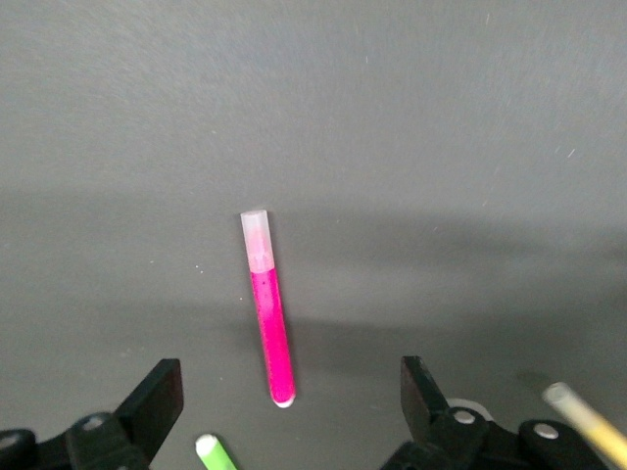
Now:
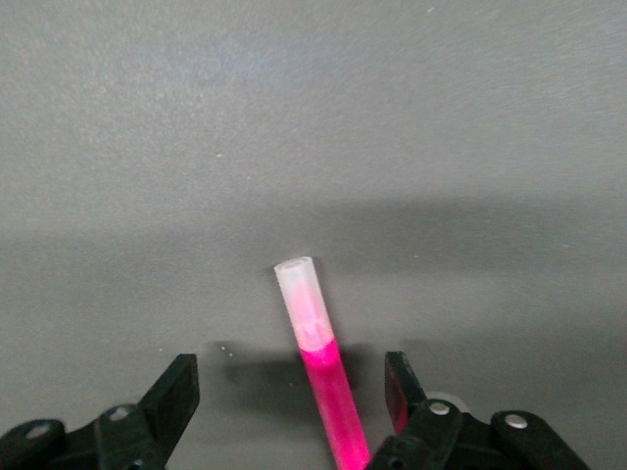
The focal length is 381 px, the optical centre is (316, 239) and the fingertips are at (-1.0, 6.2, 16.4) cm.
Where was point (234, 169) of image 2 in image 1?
[222, 143]
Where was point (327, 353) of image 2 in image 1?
[268, 277]
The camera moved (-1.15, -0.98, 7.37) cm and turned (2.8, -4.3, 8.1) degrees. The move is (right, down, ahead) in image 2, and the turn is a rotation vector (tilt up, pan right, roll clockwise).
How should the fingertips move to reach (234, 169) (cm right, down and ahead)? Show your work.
In image 1: (222, 143)
Lens distortion: small
Without the rotation = (222, 143) rotated by (-2.8, 4.3, -8.1) degrees = (242, 176)
Parallax in x = 242 - 234 = 8 px, too small to triangulate
Depth ≈ 14.8 cm
Right of the camera = (x - centre x) * depth / focal length = (234 - 316) * 14.8 / 381 = -3.2 cm
Down from the camera = (y - centre y) * depth / focal length = (169 - 239) * 14.8 / 381 = -2.7 cm
Offset = (right, down, depth) - fingertips = (-3.2, -2.7, 14.8) - (-1.0, 6.2, 16.4) = (-2.2, -8.9, -1.6) cm
Between the fingers? no
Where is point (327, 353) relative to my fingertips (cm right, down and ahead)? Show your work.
In image 1: (268, 277)
Lens distortion: small
Without the rotation = (268, 277) rotated by (-2.8, 4.3, -8.1) degrees = (304, 300)
Parallax in y = 300 - 353 = -53 px
Pixels from centre = 300 - 239 = 61 px
Depth = (focal length * move down - pixels from centre * move ahead) / parallax = (381 * (-0.98) - 61 * 7.37) / (-53) = (-373.38 - 449.57) / (-53) = -822.95 / (-53) = 15.5 cm
Right of the camera = (x - centre x) * depth / focal length = (327 - 316) * 15.5 / 381 = 0.4 cm
Down from the camera = (y - centre y) * depth / focal length = (353 - 239) * 15.5 / 381 = 4.6 cm
Offset = (right, down, depth) - fingertips = (0.4, 4.6, 15.5) - (-1.0, 6.2, 16.4) = (1.4, -1.6, -0.9) cm
Between the fingers? maybe
